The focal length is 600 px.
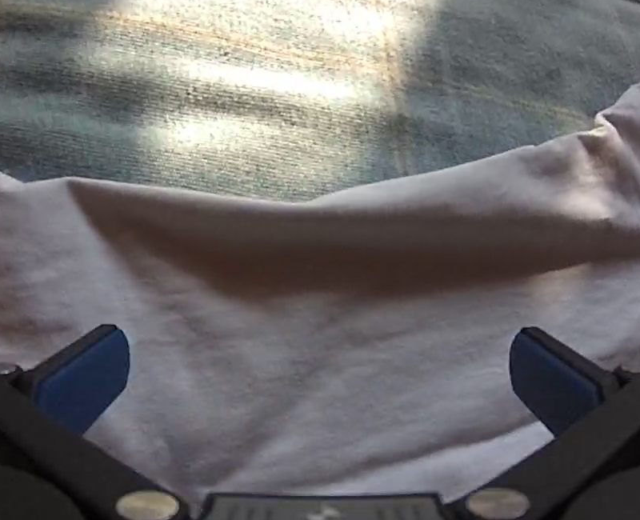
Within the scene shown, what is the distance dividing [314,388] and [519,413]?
0.07 m

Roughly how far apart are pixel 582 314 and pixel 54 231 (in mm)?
196

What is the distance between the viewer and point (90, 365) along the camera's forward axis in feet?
0.39

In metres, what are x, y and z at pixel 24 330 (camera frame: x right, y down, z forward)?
(-0.086, 0.023, 0.159)

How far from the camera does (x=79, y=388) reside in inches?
4.41

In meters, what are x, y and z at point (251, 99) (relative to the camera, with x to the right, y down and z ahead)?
(-0.025, -0.059, 0.214)

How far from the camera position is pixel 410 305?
0.20 metres

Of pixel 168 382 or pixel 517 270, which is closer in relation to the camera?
pixel 168 382

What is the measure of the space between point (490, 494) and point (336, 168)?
0.16 metres

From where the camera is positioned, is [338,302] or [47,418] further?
[338,302]

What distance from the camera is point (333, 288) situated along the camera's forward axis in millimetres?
195

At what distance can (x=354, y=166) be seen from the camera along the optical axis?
21.8 centimetres

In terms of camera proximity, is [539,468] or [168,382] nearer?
[539,468]

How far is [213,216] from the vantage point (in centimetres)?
18.4

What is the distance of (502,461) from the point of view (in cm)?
19.1

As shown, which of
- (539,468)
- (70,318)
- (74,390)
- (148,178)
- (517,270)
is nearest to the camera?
(539,468)

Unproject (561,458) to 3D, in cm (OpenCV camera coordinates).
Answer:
(3.1, 2.7, 7.1)

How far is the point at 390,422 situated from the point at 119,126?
0.13m

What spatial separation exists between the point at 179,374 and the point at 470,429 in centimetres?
9.7

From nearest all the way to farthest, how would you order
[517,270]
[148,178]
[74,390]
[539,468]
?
[539,468], [74,390], [148,178], [517,270]

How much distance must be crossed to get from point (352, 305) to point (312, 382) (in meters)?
0.03

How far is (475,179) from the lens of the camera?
0.21 m

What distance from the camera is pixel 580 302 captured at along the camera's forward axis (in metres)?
0.23
